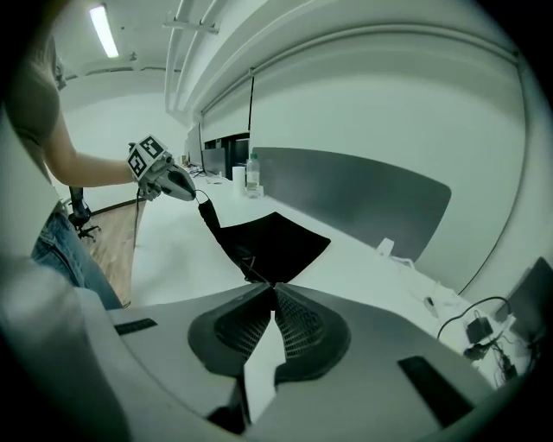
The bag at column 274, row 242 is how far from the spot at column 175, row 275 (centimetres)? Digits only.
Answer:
25.4
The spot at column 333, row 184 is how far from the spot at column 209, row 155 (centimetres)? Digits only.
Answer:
128.1
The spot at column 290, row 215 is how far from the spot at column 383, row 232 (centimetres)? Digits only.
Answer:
33.0
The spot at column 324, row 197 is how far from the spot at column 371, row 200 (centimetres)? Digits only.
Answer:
15.6
